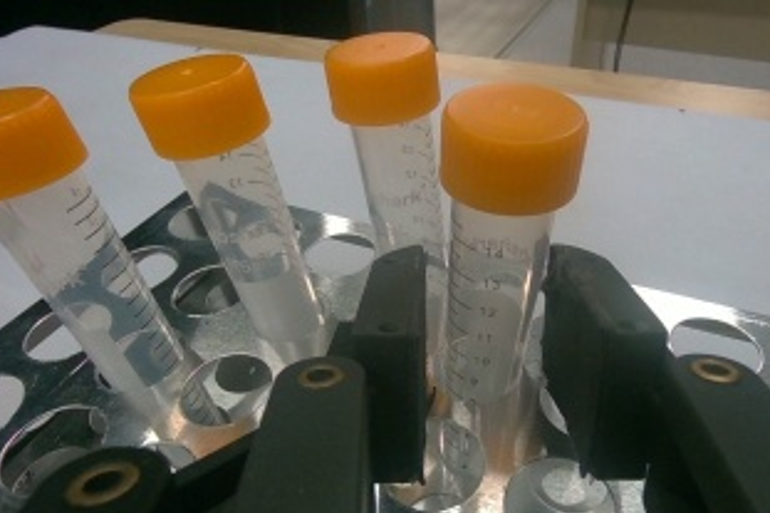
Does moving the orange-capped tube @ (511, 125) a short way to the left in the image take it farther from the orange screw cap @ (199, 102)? No.
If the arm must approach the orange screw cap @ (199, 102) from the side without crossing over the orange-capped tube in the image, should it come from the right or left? Left.
